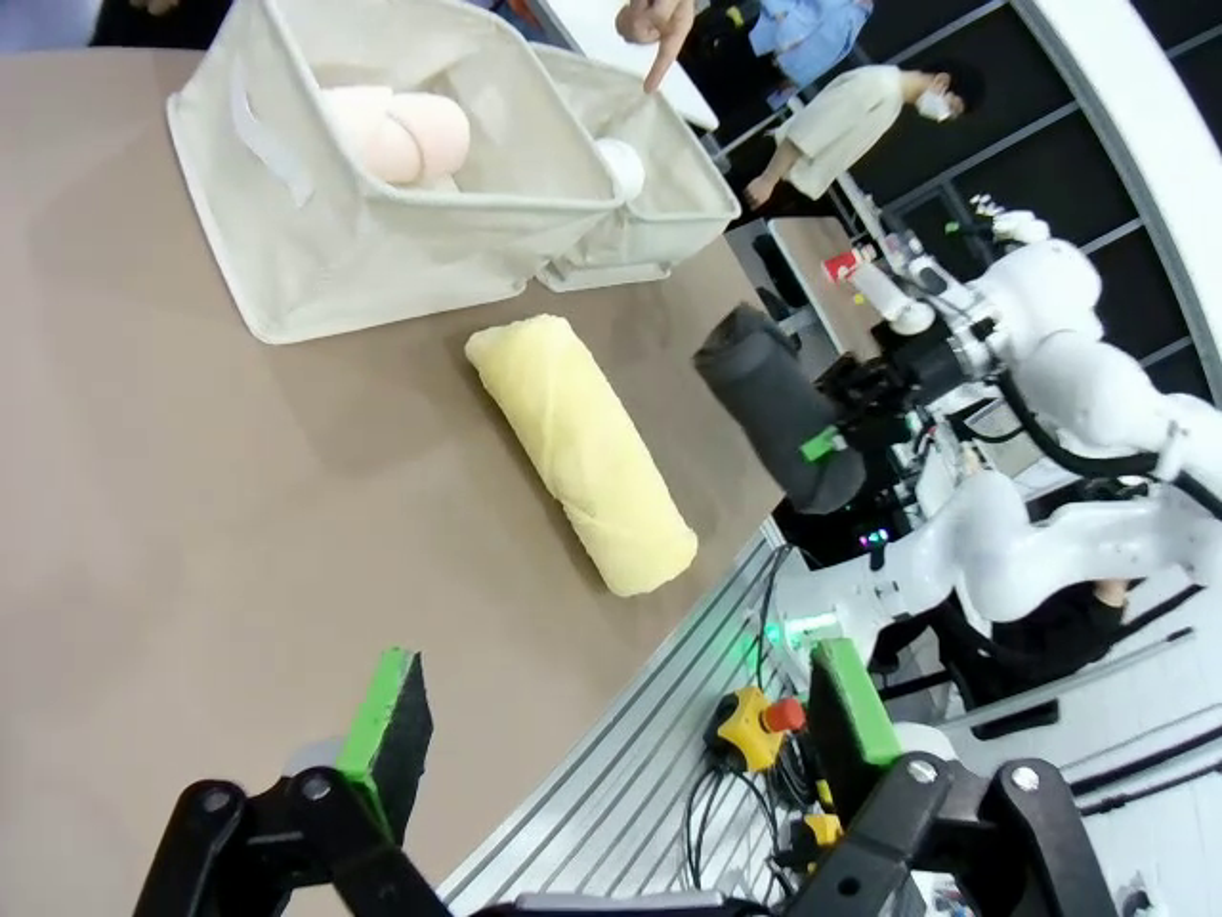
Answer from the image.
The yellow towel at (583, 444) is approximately 7.8 cm in width.
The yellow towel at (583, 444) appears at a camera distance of 48.3 cm.
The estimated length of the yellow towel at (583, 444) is 21.1 cm.
